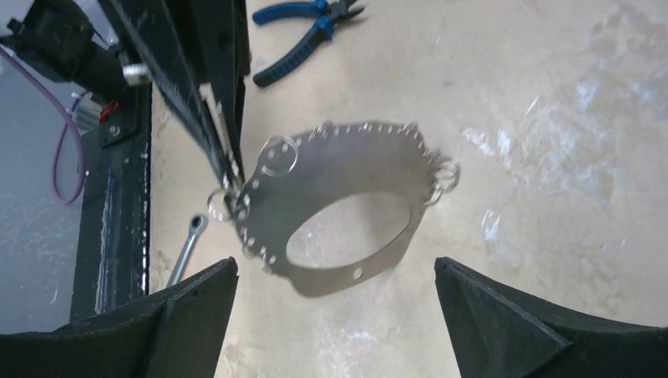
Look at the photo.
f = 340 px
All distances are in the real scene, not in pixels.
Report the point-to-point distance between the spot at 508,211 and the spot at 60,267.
0.524 meters
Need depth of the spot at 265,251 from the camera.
0.207 meters
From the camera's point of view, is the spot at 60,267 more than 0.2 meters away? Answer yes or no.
yes
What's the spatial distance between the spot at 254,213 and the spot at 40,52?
0.390 meters
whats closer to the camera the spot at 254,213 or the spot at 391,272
the spot at 254,213
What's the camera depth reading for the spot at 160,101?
0.475 meters
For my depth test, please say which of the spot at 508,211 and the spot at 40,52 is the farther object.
the spot at 40,52
